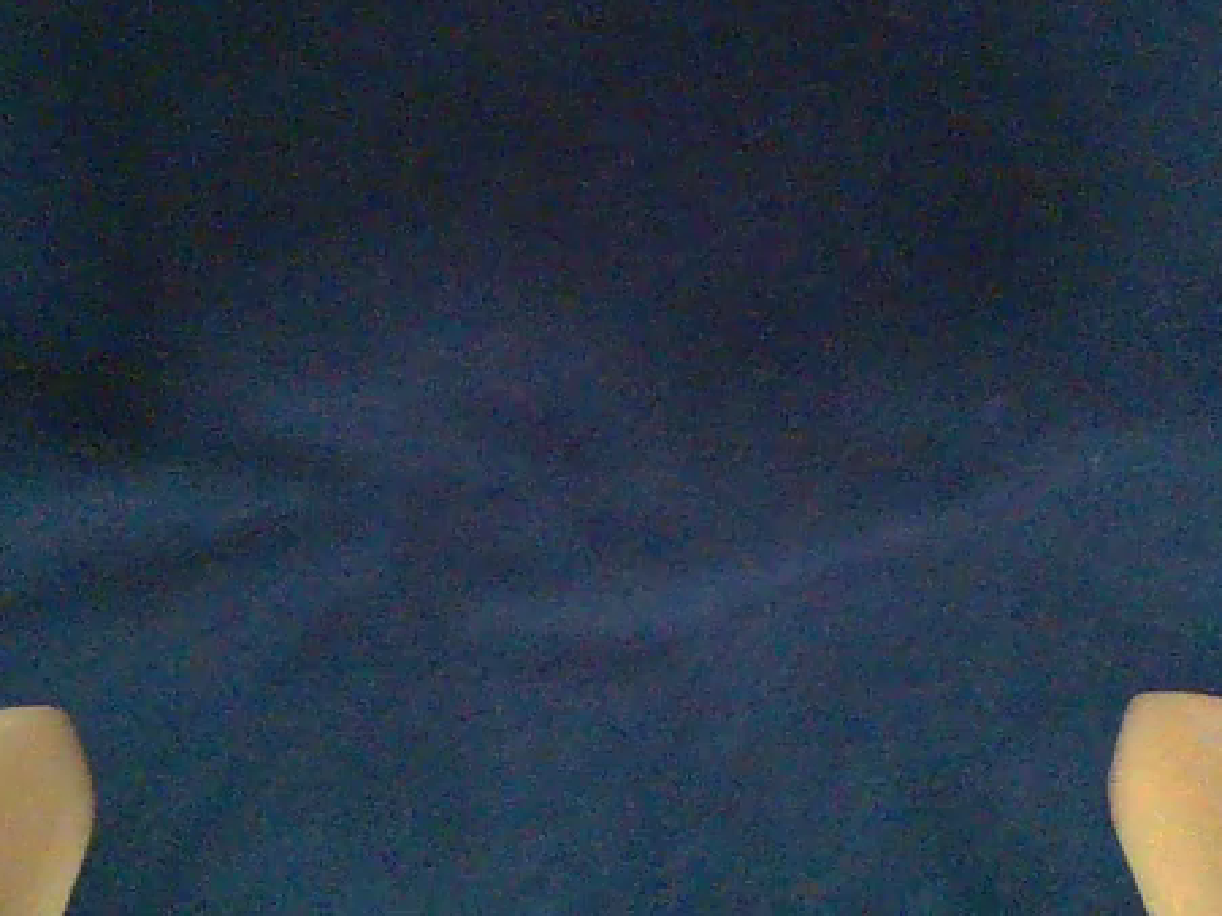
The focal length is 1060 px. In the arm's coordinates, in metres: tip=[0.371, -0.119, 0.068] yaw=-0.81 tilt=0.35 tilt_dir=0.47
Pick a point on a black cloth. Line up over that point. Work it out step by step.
Black cloth: pixel (559, 285)
Where the gripper would land: (554, 569)
Gap right in the picture ~ 0.002 m
Gap up in the picture ~ 0.040 m
Picture right, in the arm's axes = (cos(yaw), sin(yaw)) = (cos(-0.81), sin(-0.81)) = (0.689, -0.724)
Picture up, in the arm's axes = (-sin(yaw), cos(yaw)) = (0.724, 0.689)
Move = gap right * picture right + gap up * picture up = 0.002 * (0.689, -0.724) + 0.040 * (0.724, 0.689) = (0.030, 0.026) m
Goal = tip + move = (0.371, -0.119) + (0.030, 0.026) = (0.401, -0.093) m
Length of the move = sqrt(0.030**2 + 0.026**2) = 0.040 m
Lined up already (within 0.02 m)? 0.040 >= 0.02, so no
